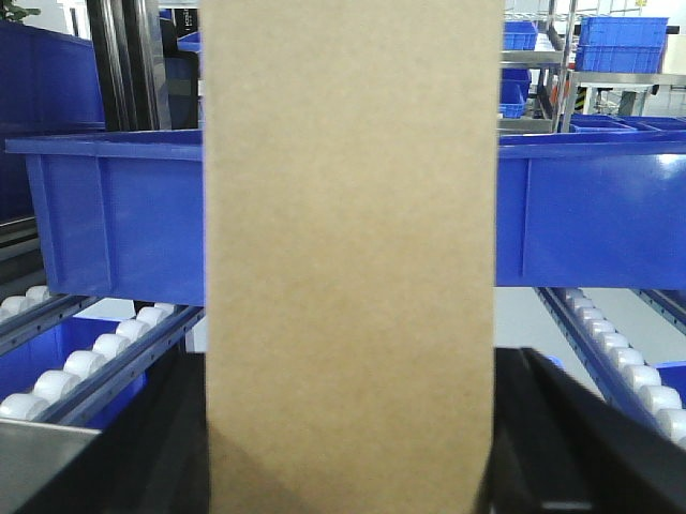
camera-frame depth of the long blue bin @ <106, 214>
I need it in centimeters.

The long blue bin @ <106, 214> lies at roughly 55.8 centimetres from the camera.

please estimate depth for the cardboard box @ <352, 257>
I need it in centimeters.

The picture puts the cardboard box @ <352, 257> at a depth of 8.1 centimetres.

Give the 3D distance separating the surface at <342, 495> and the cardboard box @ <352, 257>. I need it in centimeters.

The segment joining the surface at <342, 495> and the cardboard box @ <352, 257> has a length of 3.9 centimetres.

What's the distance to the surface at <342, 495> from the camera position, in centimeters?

Measured from the camera, the surface at <342, 495> is 8.7 centimetres away.

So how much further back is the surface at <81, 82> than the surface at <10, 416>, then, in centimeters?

How much farther the surface at <81, 82> is than the surface at <10, 416> from the camera: 58.9 centimetres.

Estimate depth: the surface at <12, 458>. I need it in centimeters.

The estimated depth of the surface at <12, 458> from the camera is 31.9 centimetres.

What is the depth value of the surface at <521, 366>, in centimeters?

From the viewpoint of this photo, the surface at <521, 366> is 9.9 centimetres away.

